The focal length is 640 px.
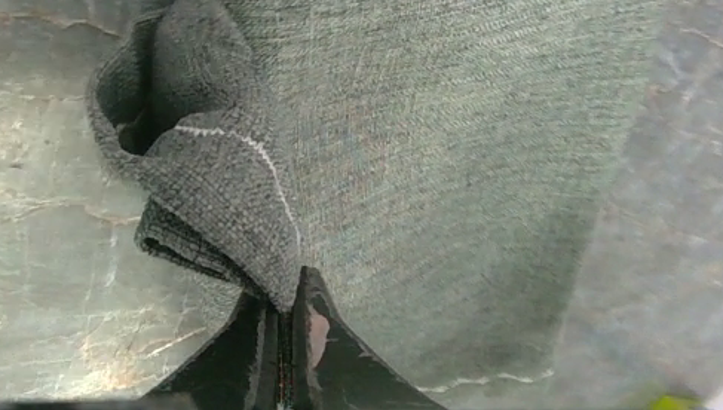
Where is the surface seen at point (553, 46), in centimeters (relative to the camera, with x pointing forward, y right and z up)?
(22.1, 6.3, 5.3)

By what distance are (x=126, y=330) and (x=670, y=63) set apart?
239mm

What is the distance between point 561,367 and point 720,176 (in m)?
0.15

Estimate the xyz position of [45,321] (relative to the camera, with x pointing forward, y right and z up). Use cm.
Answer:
(19.1, -9.9, -3.6)

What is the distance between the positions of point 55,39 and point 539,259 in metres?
0.23

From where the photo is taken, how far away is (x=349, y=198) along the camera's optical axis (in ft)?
0.73

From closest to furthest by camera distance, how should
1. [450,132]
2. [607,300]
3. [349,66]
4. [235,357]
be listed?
[235,357] → [349,66] → [450,132] → [607,300]

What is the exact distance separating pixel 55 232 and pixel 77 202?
11 mm

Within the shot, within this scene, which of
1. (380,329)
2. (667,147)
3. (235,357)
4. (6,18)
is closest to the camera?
(235,357)

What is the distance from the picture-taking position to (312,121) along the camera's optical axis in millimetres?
192

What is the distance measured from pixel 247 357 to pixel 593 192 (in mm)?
230

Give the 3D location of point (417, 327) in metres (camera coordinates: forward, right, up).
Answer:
(0.294, 0.025, -0.055)

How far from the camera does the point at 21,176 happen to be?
15.9 cm

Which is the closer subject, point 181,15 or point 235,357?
point 235,357

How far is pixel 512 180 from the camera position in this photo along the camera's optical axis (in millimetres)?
263

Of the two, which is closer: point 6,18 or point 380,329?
point 6,18

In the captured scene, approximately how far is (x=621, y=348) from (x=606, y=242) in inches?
5.44

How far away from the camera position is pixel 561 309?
1.099 feet

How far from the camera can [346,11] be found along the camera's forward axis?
0.17 meters

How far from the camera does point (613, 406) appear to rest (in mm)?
521

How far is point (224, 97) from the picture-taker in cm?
14.5

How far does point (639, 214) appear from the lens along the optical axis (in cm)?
34.5

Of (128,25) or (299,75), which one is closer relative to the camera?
(128,25)
